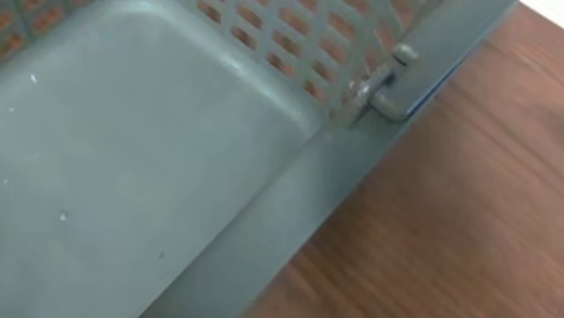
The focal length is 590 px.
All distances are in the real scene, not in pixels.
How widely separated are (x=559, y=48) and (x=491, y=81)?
3.26 inches

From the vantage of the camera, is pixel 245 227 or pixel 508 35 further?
pixel 508 35

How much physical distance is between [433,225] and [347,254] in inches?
2.86

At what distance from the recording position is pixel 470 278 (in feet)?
1.453

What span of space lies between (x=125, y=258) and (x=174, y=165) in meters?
0.075

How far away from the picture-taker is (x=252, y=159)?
431 millimetres

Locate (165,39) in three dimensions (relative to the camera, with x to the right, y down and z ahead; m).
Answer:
(-0.094, -0.095, 0.465)

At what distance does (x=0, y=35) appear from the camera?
396mm

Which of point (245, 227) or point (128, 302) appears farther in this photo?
point (128, 302)

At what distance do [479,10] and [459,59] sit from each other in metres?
0.020

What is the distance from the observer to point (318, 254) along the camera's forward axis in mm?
435

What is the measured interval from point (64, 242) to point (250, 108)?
166 millimetres

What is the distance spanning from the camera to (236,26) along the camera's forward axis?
44.3 cm

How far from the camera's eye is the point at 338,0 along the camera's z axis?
36.3 centimetres

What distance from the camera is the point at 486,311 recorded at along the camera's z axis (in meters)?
0.434

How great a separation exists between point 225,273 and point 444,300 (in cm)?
32.7

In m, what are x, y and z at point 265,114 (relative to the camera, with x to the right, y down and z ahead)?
(-0.014, -0.034, 0.449)

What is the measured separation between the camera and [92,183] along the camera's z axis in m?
0.406

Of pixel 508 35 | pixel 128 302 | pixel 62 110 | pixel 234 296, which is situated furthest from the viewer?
pixel 508 35

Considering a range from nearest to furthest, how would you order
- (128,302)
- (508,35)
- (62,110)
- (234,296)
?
(234,296), (128,302), (62,110), (508,35)

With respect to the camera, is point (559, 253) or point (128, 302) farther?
point (559, 253)

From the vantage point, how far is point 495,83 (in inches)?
20.83

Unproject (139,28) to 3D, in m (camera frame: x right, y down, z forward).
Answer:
(-0.114, -0.104, 0.465)
